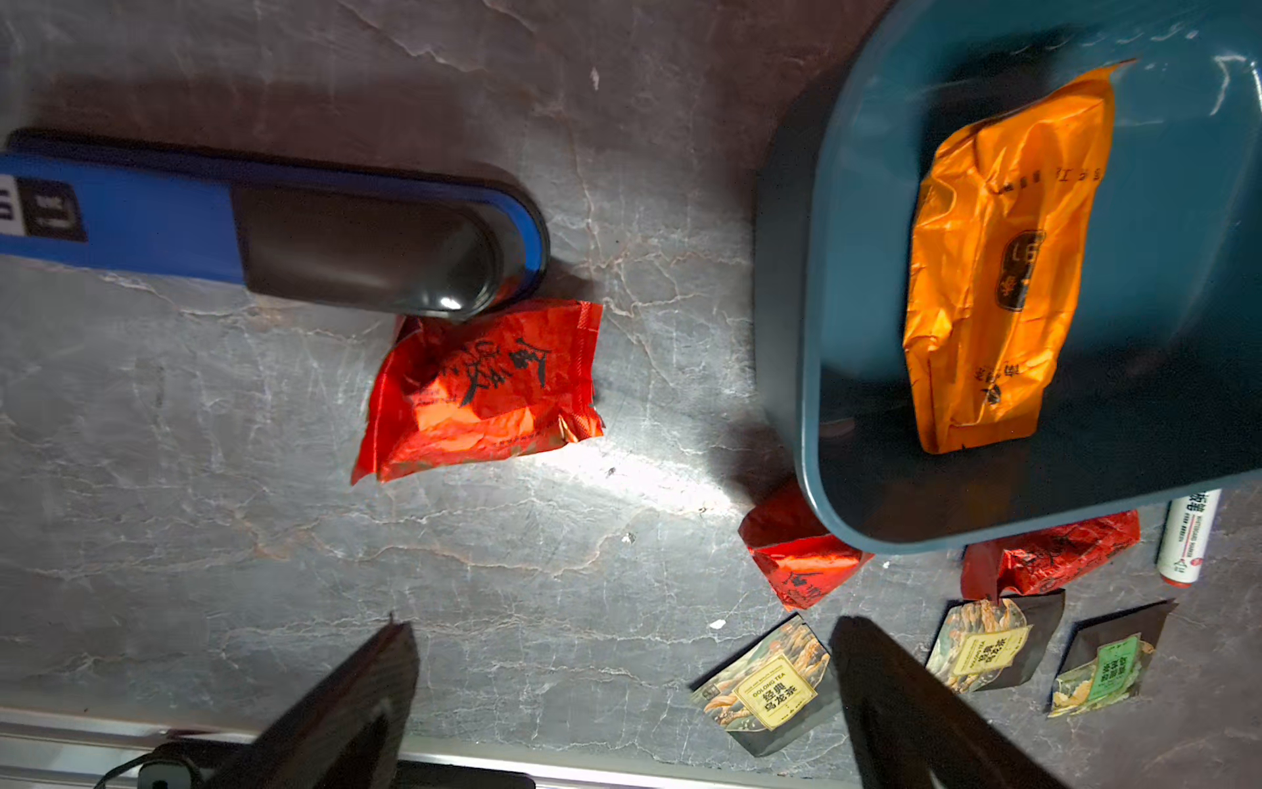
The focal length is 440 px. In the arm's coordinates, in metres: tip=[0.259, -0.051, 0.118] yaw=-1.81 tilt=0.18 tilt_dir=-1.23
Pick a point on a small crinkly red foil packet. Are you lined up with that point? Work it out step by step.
Small crinkly red foil packet: pixel (484, 387)
Spot straight below the gripper: (591, 438)
Gap right in the picture ≈ -0.036 m
Gap up in the picture ≈ 0.032 m
Picture right, in the arm's axes = (cos(yaw), sin(yaw)) = (cos(-1.81), sin(-1.81)) = (-0.237, -0.972)
Picture up, in the arm's axes = (-sin(yaw), cos(yaw)) = (0.972, -0.237)
Move = gap right · picture right + gap up · picture up = -0.036 · (-0.237, -0.972) + 0.032 · (0.972, -0.237) = (0.040, 0.027) m
New position = tip + move = (0.259, -0.051) + (0.040, 0.027) = (0.299, -0.024) m
Length of the move = √(0.040² + 0.027²) = 0.048 m
Lined up (within 0.02 m)? 0.048 ≥ 0.02, so no
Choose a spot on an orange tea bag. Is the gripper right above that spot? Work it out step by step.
Orange tea bag: pixel (1014, 176)
Spot straight below the gripper: (591, 438)
Gap right in the picture ≈ 0.155 m
Gap up in the picture ≈ 0.091 m
Picture right, in the arm's axes = (cos(yaw), sin(yaw)) = (cos(-1.81), sin(-1.81)) = (-0.237, -0.972)
Picture up, in the arm's axes = (-sin(yaw), cos(yaw)) = (0.972, -0.237)
Move = gap right · picture right + gap up · picture up = 0.155 · (-0.237, -0.972) + 0.091 · (0.972, -0.237) = (0.052, -0.172) m
New position = tip + move = (0.259, -0.051) + (0.052, -0.172) = (0.311, -0.223) m
Length of the move = √(0.052² + (-0.172)²) = 0.180 m
Lined up (within 0.02 m)? 0.180 ≥ 0.02, so no
